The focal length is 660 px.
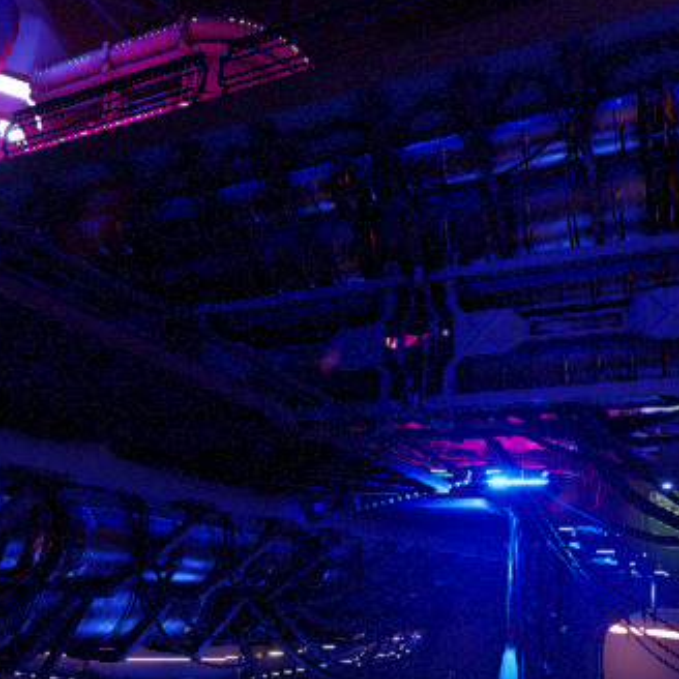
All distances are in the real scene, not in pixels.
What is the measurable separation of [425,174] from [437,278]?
1631mm

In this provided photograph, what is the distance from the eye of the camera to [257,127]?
11.4m

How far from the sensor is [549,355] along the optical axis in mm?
9961

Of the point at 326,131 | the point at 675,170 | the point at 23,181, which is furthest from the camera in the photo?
the point at 23,181

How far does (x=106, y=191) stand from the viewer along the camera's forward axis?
14.1 meters

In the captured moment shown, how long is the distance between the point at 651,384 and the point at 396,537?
503 centimetres

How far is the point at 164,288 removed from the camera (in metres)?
14.5

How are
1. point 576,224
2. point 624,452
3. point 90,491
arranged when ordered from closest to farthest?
1. point 90,491
2. point 624,452
3. point 576,224

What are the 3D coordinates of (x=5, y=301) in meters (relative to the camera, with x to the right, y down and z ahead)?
(-1.39, -0.13, 3.08)

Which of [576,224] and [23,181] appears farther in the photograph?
[23,181]

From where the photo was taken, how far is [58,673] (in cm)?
2513

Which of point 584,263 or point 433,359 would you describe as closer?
point 584,263

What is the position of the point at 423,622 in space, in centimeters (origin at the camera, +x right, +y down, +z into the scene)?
(242, 808, 1787)

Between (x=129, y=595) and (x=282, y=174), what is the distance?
271 inches

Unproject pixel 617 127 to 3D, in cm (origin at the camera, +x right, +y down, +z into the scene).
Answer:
(402, -299, 942)

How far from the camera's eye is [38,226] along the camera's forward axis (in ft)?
51.5

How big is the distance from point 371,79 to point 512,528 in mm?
6989

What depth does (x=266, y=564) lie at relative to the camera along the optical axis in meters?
9.66

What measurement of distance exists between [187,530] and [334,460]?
2.06 m

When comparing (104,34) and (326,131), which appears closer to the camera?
(326,131)

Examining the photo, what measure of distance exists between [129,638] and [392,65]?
29.3 feet

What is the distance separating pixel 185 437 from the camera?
19.0 ft

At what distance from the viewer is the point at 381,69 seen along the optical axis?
34.2ft
